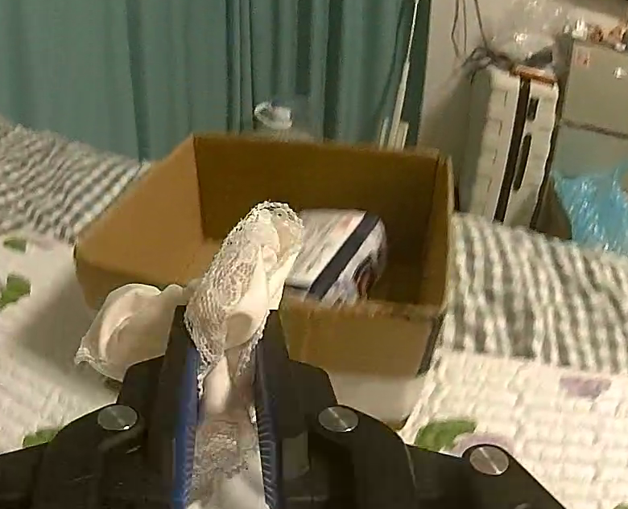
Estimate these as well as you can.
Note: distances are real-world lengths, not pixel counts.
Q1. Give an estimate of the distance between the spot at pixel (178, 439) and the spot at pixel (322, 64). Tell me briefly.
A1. Somewhere around 2.25 m.

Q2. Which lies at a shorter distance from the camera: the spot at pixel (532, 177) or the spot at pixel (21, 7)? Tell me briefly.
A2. I'd say the spot at pixel (21, 7).

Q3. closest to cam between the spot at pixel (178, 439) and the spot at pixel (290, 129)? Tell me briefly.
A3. The spot at pixel (178, 439), I think.

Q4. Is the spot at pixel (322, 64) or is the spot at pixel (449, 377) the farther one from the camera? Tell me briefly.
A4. The spot at pixel (322, 64), by depth.

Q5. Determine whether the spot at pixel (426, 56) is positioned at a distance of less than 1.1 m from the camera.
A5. No

